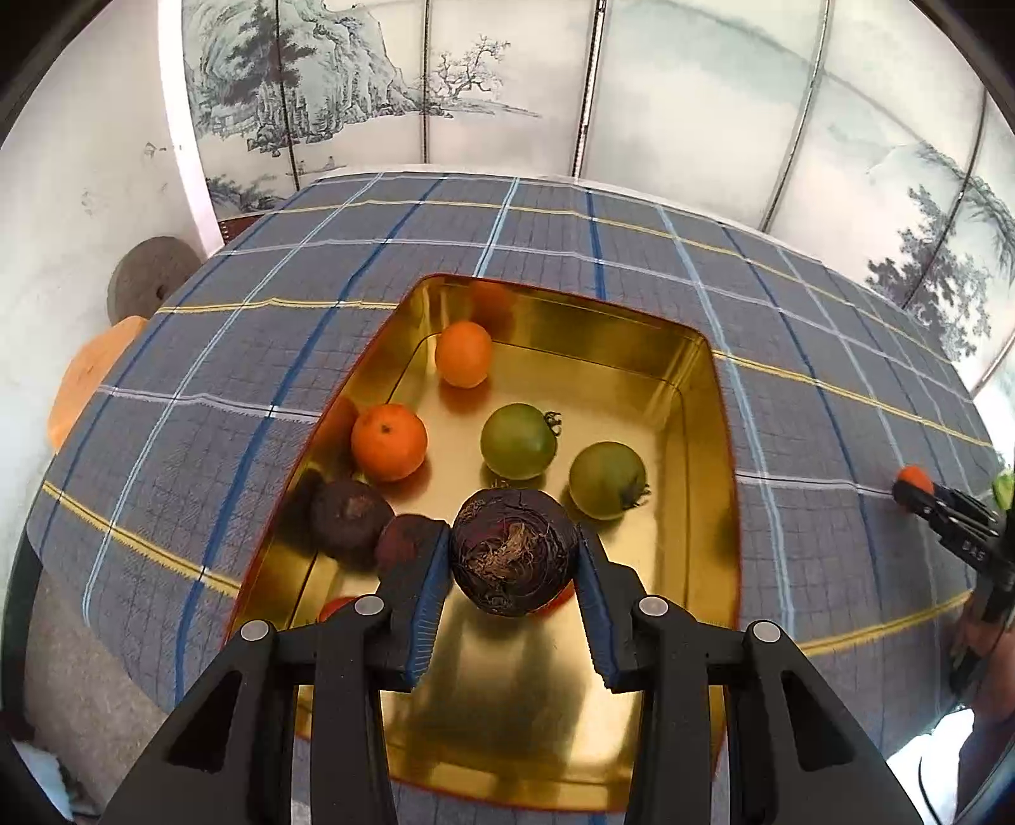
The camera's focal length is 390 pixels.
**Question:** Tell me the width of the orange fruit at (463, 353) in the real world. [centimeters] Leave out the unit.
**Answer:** 3.1

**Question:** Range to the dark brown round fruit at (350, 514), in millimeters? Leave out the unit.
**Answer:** 151

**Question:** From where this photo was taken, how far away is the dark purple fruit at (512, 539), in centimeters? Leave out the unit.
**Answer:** 9.9

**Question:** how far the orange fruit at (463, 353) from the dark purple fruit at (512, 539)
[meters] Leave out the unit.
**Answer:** 0.132

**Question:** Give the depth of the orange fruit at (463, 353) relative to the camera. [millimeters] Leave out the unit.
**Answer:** 208

